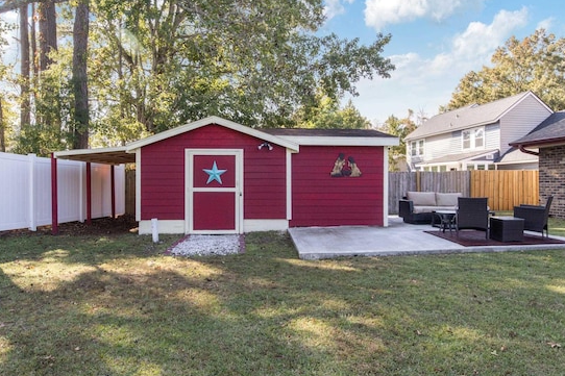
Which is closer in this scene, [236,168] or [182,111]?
[236,168]

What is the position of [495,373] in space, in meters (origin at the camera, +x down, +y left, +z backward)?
(1.14, -1.31, -2.31)

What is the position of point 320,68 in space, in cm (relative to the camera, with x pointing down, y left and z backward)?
(-446, -140, -1385)

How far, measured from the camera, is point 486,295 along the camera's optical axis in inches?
150

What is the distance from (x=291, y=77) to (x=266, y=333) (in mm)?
10932

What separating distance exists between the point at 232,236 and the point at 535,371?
19.8ft

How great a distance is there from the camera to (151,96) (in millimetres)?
13318

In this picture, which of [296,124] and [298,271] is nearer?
[298,271]

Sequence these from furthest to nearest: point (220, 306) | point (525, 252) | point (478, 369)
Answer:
point (525, 252) > point (220, 306) > point (478, 369)

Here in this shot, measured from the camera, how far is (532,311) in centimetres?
337

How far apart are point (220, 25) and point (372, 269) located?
7.22 metres

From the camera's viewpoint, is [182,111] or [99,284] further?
[182,111]

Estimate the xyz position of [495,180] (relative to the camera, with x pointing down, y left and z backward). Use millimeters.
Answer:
(-259, -7699, -13674)

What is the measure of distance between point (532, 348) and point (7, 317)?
13.8ft

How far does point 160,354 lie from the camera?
2.49 metres

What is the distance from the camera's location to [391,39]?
13.7m

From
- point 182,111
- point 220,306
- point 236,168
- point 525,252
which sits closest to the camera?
point 220,306

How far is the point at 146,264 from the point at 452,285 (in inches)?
157

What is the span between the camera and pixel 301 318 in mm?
3181

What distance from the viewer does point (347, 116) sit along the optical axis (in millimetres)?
29553

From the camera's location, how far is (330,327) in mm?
2979

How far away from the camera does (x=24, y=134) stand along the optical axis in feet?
39.6

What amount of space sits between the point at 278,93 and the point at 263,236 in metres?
6.75
